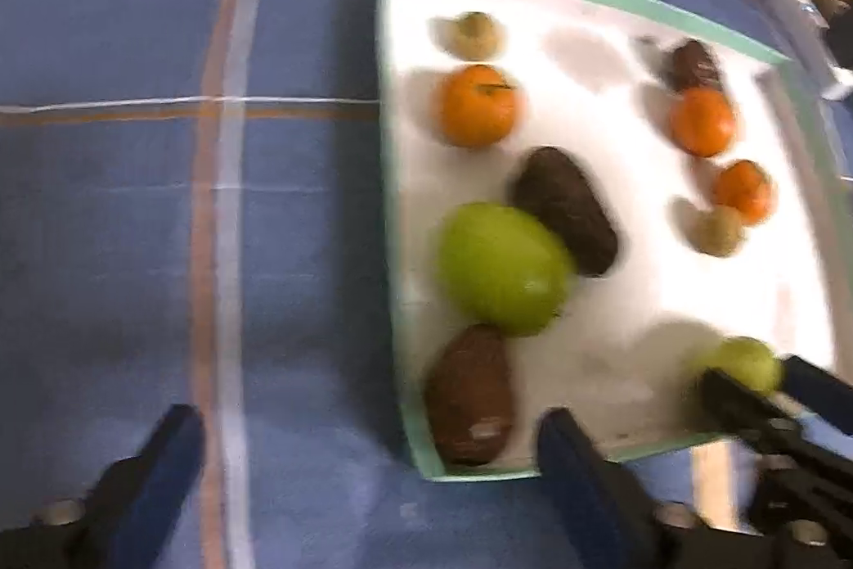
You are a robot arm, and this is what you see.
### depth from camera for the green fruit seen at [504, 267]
151 millimeters

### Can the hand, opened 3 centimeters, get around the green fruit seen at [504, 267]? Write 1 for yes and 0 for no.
0

